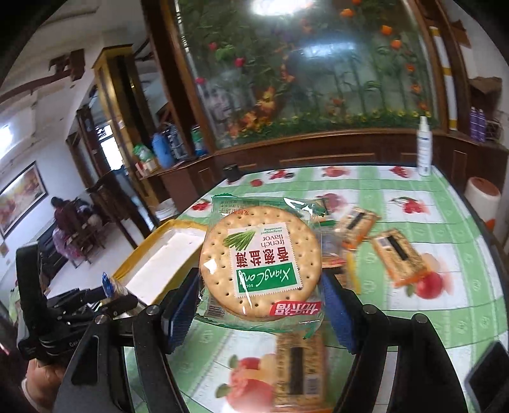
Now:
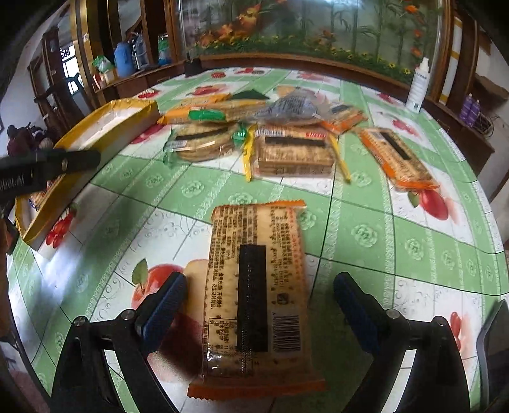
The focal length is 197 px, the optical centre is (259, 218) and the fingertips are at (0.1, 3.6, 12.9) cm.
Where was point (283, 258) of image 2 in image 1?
[312, 352]
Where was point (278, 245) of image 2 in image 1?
[309, 346]
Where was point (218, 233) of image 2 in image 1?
[279, 343]
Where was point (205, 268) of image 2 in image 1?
[272, 358]
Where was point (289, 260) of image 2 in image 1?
[315, 353]
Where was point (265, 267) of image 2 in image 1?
[302, 358]
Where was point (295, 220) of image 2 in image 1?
[319, 331]
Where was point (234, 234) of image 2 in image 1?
[288, 342]
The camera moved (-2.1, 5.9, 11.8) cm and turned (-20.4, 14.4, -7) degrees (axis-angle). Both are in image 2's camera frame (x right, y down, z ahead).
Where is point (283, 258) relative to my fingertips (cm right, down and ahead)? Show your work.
Same point in image 1: (312, 352)
Lens distortion: too large to triangulate
Depth ≈ 11.0 cm
Right of the camera = (x − centre x) × depth ÷ focal length = (283 − 259) × 11.0 ÷ 197 = 1.3 cm
Down from the camera = (y − centre y) × depth ÷ focal length = (258 − 218) × 11.0 ÷ 197 = 2.2 cm
Offset = (right, down, depth) − fingertips = (1.3, 2.2, 11.0) − (0.1, 3.6, 12.9) = (1.2, -1.4, -1.9) cm
Is that point where the fingertips would close? no
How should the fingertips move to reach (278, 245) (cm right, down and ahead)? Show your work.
Same point in image 1: (309, 346)
Lens distortion: too large to triangulate
Depth ≈ 11.5 cm
Right of the camera = (x − centre x) × depth ÷ focal length = (278 − 259) × 11.5 ÷ 197 = 1.1 cm
Down from the camera = (y − centre y) × depth ÷ focal length = (245 − 218) × 11.5 ÷ 197 = 1.6 cm
Offset = (right, down, depth) − fingertips = (1.1, 1.6, 11.5) − (0.1, 3.6, 12.9) = (1.0, -2.0, -1.4) cm
Is that point where the fingertips would close? no
